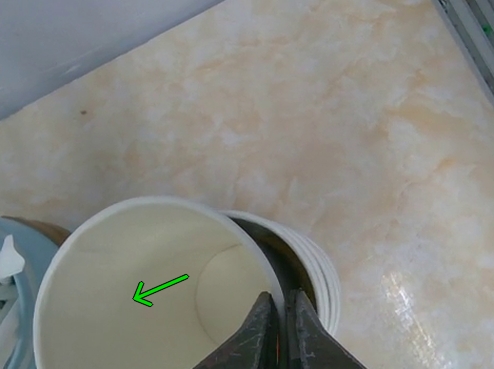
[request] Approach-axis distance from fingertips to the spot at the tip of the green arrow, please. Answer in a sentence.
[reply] The spot at the tip of the green arrow lies ahead of the gripper tips, along the gripper axis, by 0.8in.
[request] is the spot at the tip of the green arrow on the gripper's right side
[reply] nope
